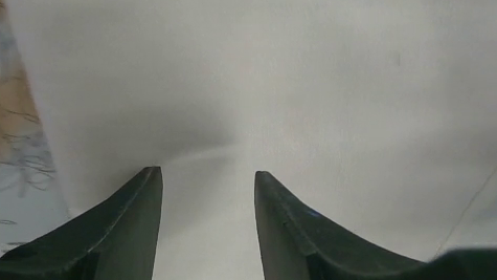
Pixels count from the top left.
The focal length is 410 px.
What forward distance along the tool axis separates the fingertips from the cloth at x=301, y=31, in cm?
Roughly 3.6 centimetres
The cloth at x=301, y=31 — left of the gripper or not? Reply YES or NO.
NO
